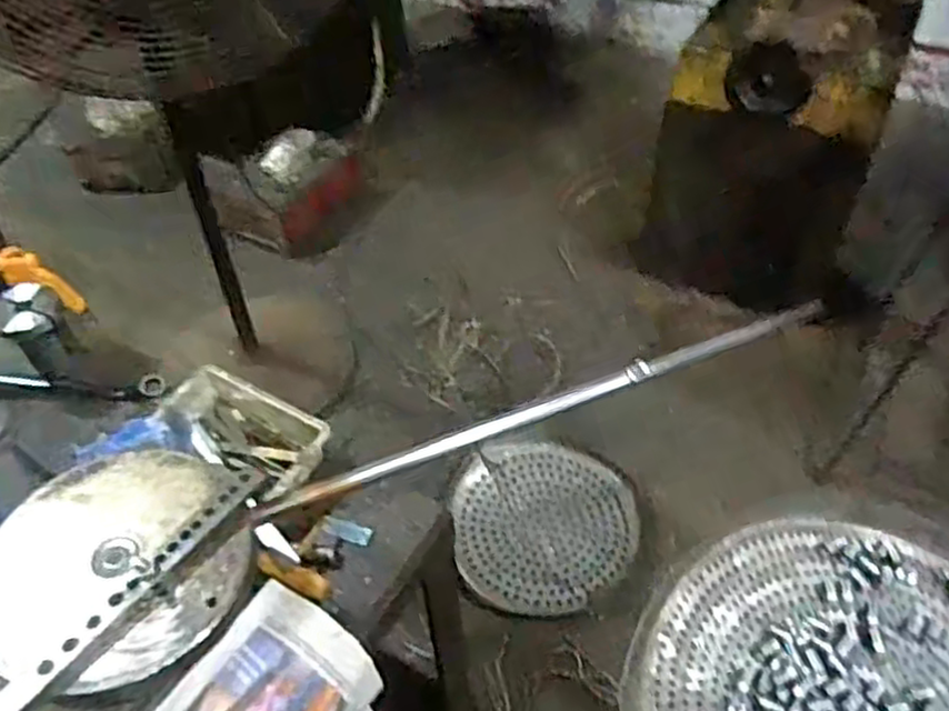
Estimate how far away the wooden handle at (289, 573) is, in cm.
64.3
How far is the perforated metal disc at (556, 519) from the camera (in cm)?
150.7
